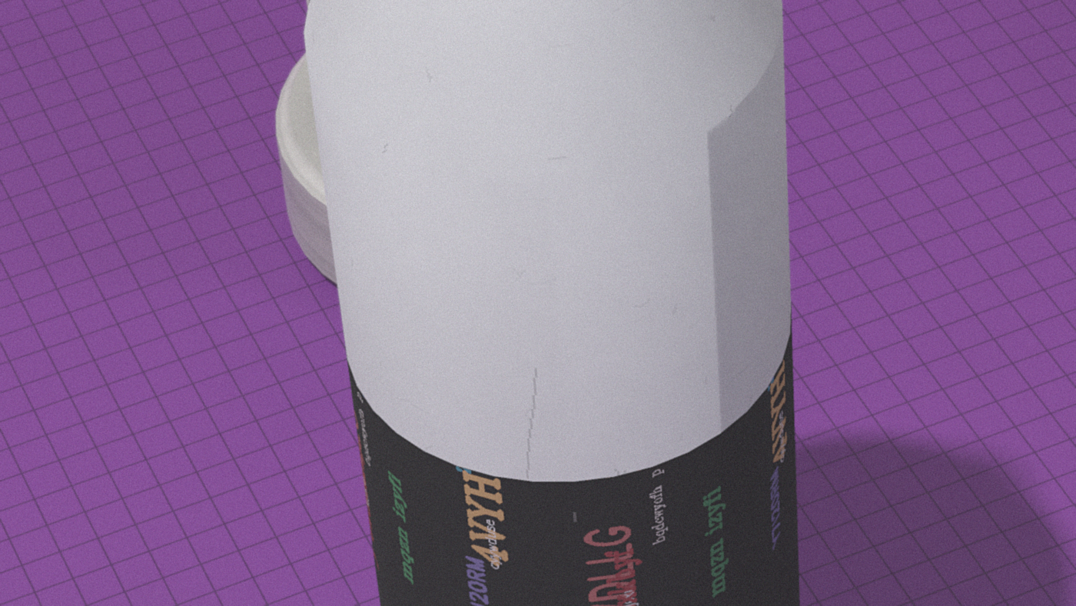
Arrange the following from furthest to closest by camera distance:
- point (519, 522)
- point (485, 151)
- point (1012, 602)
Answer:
1. point (1012, 602)
2. point (519, 522)
3. point (485, 151)

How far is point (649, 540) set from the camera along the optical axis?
789 millimetres

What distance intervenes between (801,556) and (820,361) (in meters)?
0.065

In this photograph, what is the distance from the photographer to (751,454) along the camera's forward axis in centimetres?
79.4

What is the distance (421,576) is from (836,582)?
0.570 ft

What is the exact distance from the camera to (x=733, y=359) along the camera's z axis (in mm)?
772

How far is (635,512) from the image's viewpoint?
0.783 metres

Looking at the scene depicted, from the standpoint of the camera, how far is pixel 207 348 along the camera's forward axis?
102.8 cm

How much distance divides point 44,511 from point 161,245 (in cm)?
9.5

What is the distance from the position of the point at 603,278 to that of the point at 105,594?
0.882 ft

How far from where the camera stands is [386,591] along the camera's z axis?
0.836 m

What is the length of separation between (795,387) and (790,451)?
189 millimetres

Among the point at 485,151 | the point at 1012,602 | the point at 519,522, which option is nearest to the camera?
the point at 485,151

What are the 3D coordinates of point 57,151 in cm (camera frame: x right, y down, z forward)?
(-12.7, -4.0, 108.6)

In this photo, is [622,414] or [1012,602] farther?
[1012,602]

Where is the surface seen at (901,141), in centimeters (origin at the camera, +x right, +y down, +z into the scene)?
(9.5, -4.2, 106.7)

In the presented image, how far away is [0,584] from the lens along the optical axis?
38.40 inches

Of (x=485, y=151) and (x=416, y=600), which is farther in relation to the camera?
(x=416, y=600)

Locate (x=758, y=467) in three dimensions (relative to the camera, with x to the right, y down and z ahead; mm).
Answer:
(43, 32, 799)

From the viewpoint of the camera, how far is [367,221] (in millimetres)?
749

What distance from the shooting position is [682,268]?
29.34 inches

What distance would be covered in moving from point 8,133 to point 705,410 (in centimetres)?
36.8
